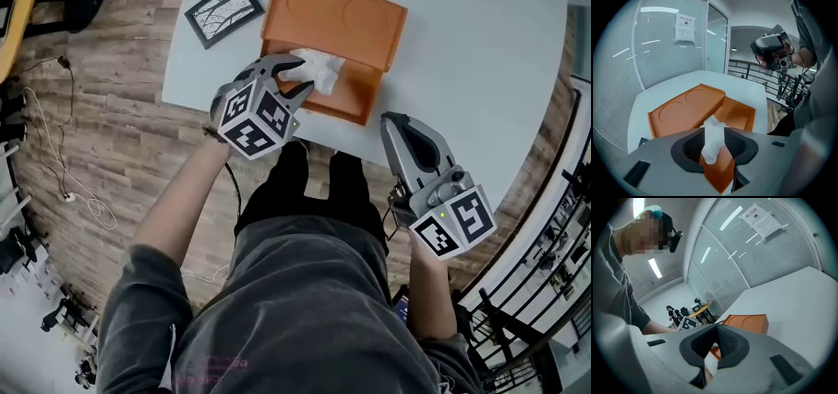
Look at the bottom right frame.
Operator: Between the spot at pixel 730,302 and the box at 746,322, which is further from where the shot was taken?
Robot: spot at pixel 730,302
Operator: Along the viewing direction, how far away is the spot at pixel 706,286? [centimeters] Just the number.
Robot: 185.1
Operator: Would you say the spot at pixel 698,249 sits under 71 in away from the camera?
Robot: Yes
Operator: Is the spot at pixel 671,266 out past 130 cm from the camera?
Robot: Yes
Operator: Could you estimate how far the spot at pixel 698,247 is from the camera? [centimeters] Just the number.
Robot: 120.6
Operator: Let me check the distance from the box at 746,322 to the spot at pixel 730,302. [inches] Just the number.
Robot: 47.6
